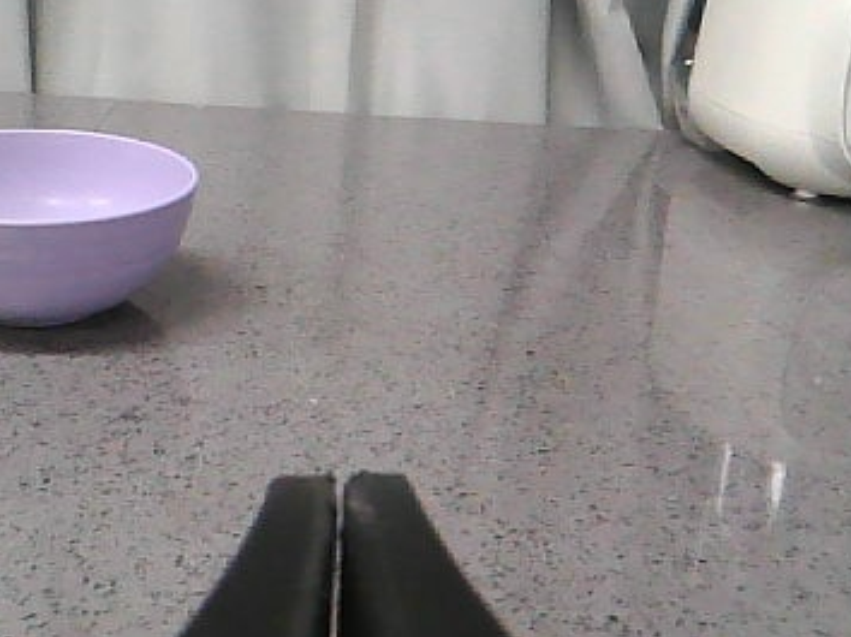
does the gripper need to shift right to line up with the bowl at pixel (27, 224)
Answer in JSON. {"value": false}
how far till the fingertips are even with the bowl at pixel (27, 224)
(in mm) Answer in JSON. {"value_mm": 304}
